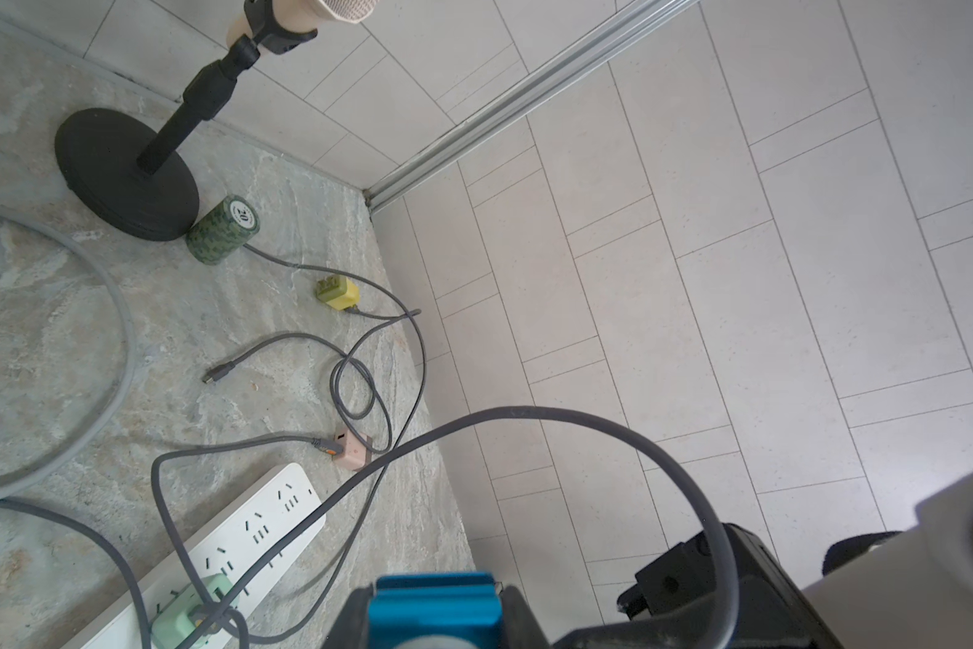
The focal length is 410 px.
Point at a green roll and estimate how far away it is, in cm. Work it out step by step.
Location: (230, 224)
Edges: (193, 255), (250, 207)
Apparent size = √((250 − 193)² + (255 − 207)²) = 75 px
Actual size ≈ 7.3 cm
Distance from the camera = focal length × actual size / apparent size = 410 × 7.3 / 75 = 39.9 cm
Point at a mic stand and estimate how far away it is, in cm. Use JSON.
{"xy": [123, 167], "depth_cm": 36.3}
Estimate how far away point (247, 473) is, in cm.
39.7
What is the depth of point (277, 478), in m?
0.389
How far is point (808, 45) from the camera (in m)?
0.512
